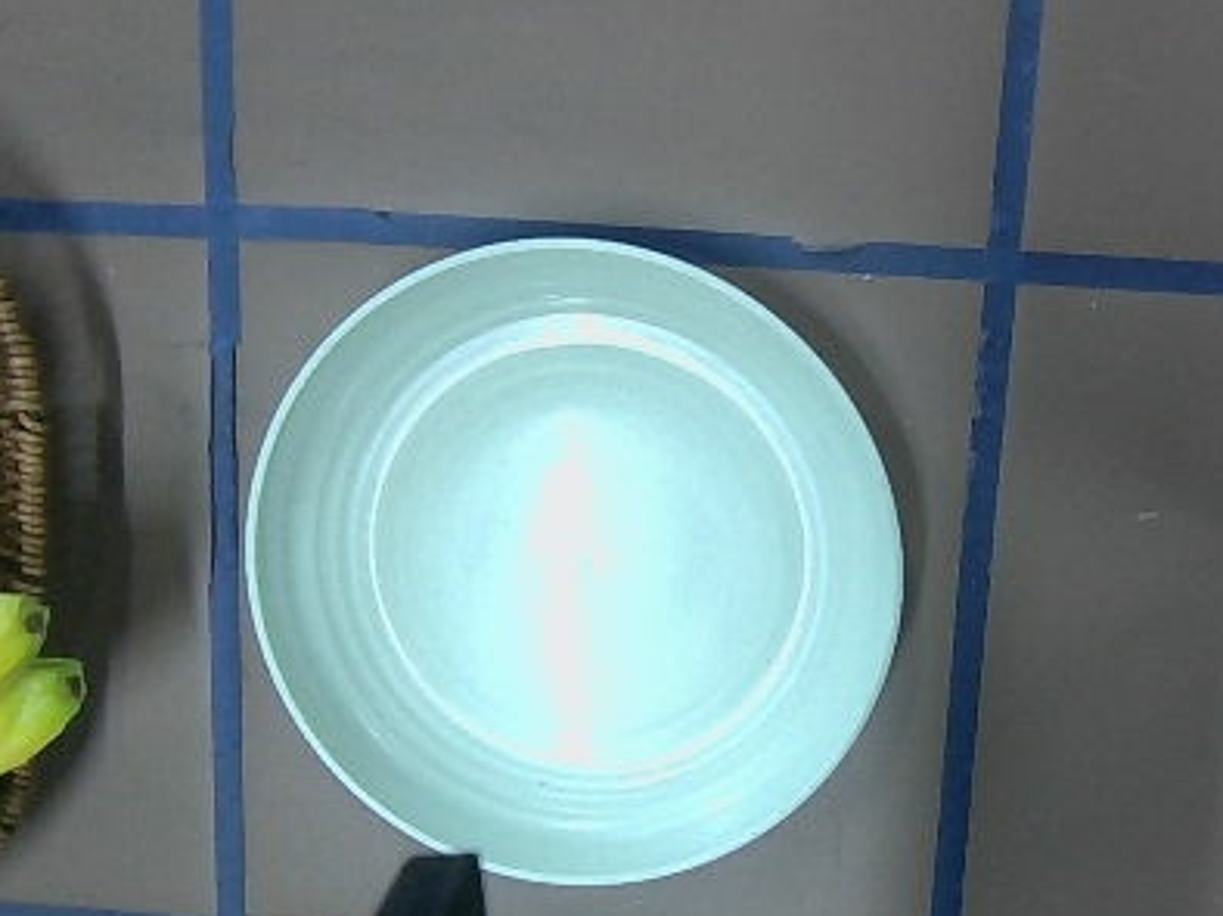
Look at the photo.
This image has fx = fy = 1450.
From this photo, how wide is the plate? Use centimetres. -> 19.9 cm
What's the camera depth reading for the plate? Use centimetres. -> 45.3 cm
